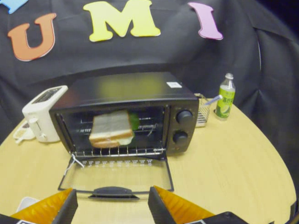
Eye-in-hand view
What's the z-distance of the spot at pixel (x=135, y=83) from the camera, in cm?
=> 37.7 centimetres
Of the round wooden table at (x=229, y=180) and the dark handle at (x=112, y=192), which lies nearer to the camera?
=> the dark handle
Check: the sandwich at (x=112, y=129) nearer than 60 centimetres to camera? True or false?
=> true
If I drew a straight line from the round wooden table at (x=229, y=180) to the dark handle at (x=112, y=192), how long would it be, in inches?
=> 11.0 inches
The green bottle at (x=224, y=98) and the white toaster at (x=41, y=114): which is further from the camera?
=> the green bottle
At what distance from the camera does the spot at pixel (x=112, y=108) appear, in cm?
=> 28.6 centimetres
